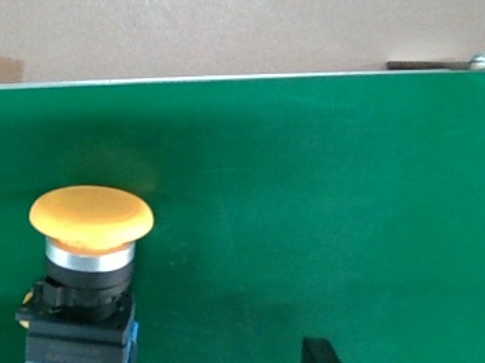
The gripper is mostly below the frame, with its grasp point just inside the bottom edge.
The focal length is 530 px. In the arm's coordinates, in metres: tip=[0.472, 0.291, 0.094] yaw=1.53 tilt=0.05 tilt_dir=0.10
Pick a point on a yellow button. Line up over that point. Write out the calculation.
Yellow button: pixel (89, 218)
Where the gripper would land: (154, 307)
Offset right in the image ≈ -0.018 m
Offset up in the image ≈ 0.041 m
Image right, in the arm's axes = (cos(yaw), sin(yaw)) = (cos(1.53), sin(1.53)) = (0.041, 0.999)
Image up, in the arm's axes = (-sin(yaw), cos(yaw)) = (-0.999, 0.041)
Move = offset right · image right + offset up · image up = -0.018 · (0.041, 0.999) + 0.041 · (-0.999, 0.041) = (-0.042, -0.016) m
Goal = tip + move = (0.472, 0.291) + (-0.042, -0.016) = (0.430, 0.275) m
Length of the move = √((-0.042)² + (-0.016)²) = 0.045 m
Lined up already (within 0.02 m)? 0.045 ≥ 0.02, so no
